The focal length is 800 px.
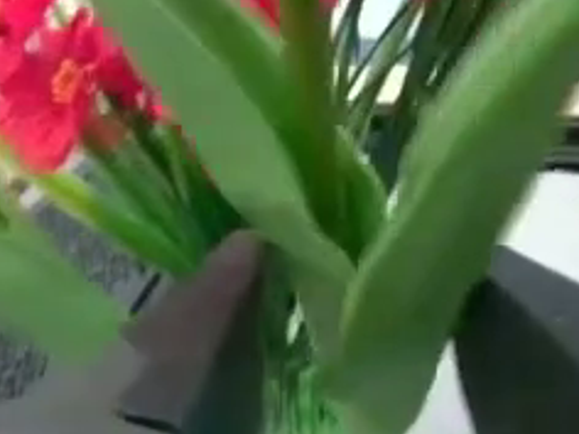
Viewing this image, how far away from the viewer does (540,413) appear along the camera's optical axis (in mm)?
78

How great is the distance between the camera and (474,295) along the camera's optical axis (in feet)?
0.306

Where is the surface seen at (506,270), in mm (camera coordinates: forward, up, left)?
(90, -6, -24)

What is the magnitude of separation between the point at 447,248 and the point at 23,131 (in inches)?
3.93

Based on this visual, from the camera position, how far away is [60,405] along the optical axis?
6.4 centimetres

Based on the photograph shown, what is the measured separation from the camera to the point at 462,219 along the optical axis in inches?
3.37

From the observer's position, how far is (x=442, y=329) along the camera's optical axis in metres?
0.102

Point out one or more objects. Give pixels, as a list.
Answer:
- upright tulip stem (305,62)

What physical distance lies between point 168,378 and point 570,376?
35 mm

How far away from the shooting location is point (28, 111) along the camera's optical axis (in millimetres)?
156

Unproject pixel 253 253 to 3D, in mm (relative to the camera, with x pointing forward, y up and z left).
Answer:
(97, -4, 4)

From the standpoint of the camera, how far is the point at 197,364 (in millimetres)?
70

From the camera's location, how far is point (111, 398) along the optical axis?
0.065 meters
